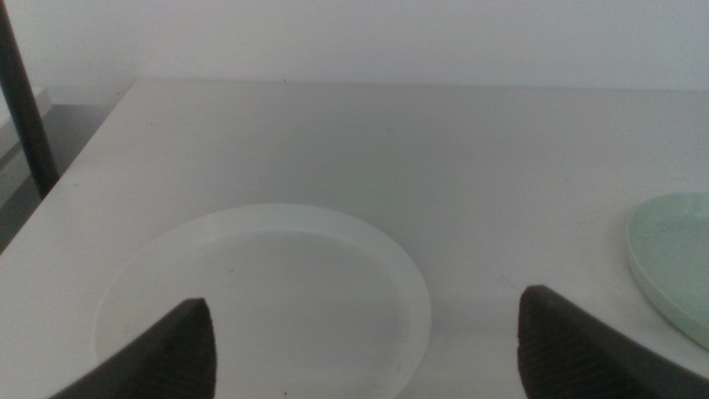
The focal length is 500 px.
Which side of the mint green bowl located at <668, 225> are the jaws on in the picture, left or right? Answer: Left
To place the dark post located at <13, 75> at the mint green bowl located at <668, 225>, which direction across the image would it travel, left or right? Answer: Right
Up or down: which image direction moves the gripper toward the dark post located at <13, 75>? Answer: Up
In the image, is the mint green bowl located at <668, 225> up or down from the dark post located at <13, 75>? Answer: Down
